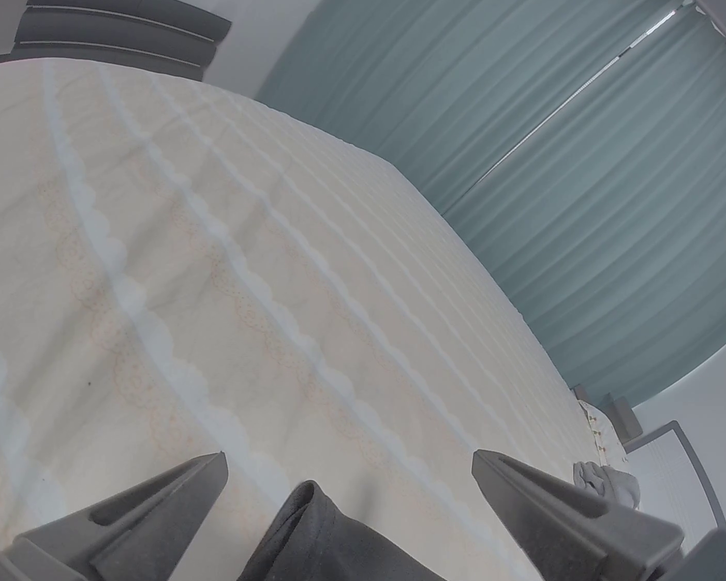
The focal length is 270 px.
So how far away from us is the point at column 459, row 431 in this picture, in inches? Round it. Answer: ~9 in.
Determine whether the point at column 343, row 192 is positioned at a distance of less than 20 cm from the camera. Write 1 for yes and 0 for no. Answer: 0
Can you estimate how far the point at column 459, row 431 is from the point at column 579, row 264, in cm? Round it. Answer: ~147 cm.
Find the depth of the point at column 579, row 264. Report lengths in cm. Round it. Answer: ~121 cm.
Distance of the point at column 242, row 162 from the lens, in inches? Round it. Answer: ~10 in.
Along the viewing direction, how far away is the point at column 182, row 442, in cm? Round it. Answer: ~9 cm.
